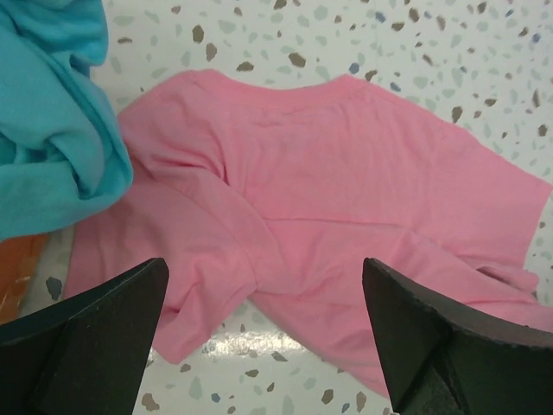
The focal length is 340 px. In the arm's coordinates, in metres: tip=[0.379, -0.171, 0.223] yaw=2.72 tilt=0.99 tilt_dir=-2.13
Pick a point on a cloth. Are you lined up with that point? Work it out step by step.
Cloth: pixel (265, 192)
Spot straight below the gripper: (228, 260)
Gap right in the picture ≈ 0.038 m
Gap up in the picture ≈ 0.073 m
Picture right, in the arm's axes = (cos(yaw), sin(yaw)) = (cos(2.72), sin(2.72)) = (-0.912, 0.409)
Picture up, in the arm's axes = (-sin(yaw), cos(yaw)) = (-0.409, -0.912)
Move = gap right × picture right + gap up × picture up = 0.038 × (-0.912, 0.409) + 0.073 × (-0.409, -0.912) = (-0.065, -0.051) m
New position = tip + move = (0.379, -0.171) + (-0.065, -0.051) = (0.314, -0.222) m
Length of the move = √((-0.065)² + (-0.051)²) = 0.083 m
Lined up (within 0.02 m)? 0.083 ≥ 0.02, so no
